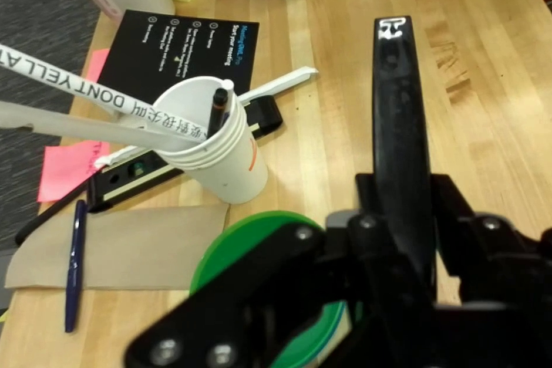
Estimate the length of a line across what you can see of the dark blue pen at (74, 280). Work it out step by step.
Actual span ≈ 13.8 cm
Edge pixels: (69, 332), (82, 199)
Span in pixels = sqrt((82 - 69)^2 + (332 - 199)^2) = 134 px
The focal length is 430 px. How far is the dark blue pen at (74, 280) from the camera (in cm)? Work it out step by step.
Depth = focal length * actual span / span in pixels = 430 * 13.8 / 134 = 44.3 cm
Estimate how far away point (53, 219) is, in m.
0.47
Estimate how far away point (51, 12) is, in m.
2.95
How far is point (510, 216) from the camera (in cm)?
35.5
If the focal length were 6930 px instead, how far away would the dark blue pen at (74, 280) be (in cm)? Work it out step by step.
Depth = focal length * actual span / span in pixels = 6930 * 13.8 / 134 = 713.7 cm
